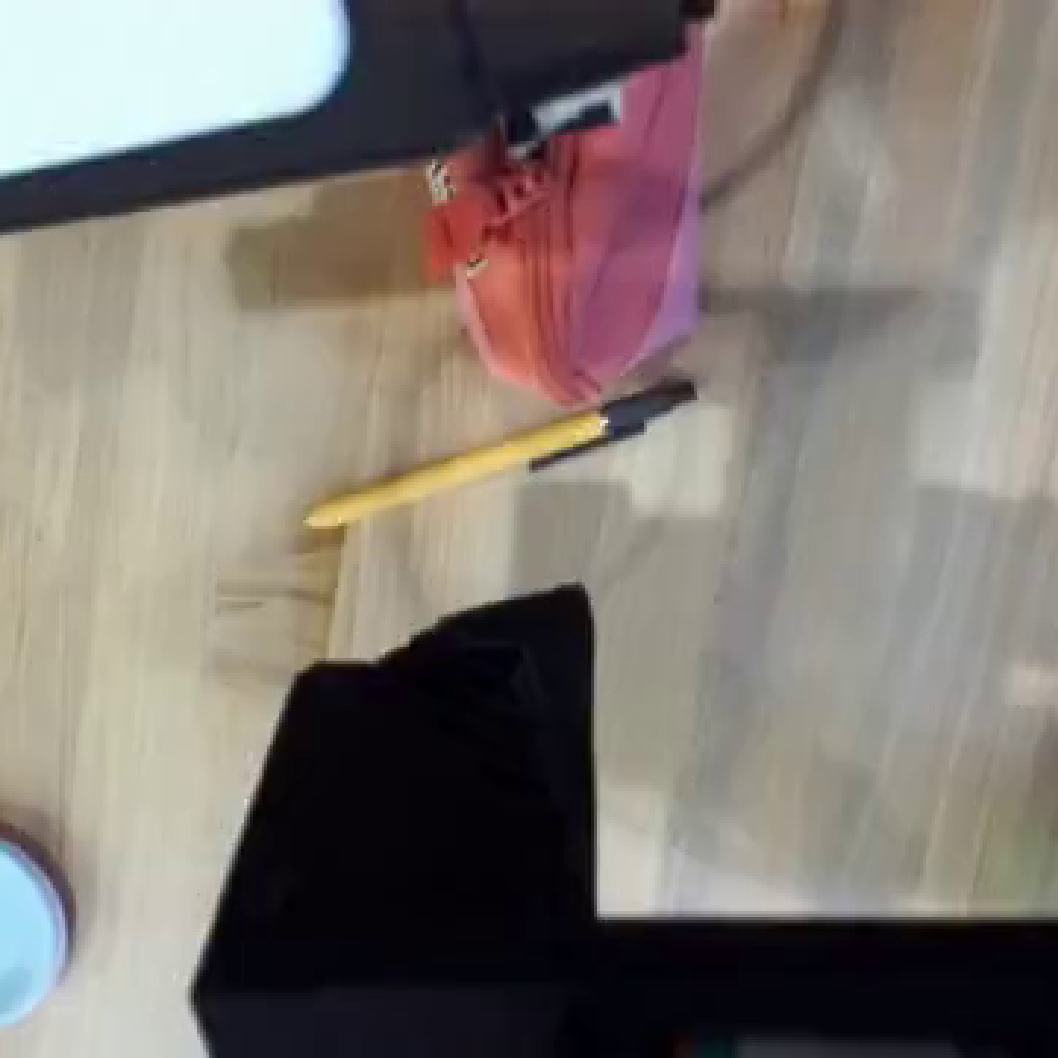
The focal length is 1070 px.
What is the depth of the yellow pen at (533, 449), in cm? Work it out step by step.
Physical size ≈ 14.5 cm
Opposite edges: (311, 527), (694, 394)
Size in the image = √((694 - 311)² + (527 - 394)²) = 405 px
Distance from the camera = focal length · physical size / size in the image = 1070 · 14.5 / 405 = 38.3 cm
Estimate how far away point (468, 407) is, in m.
0.384
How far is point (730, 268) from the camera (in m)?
0.371
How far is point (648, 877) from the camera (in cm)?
39.6
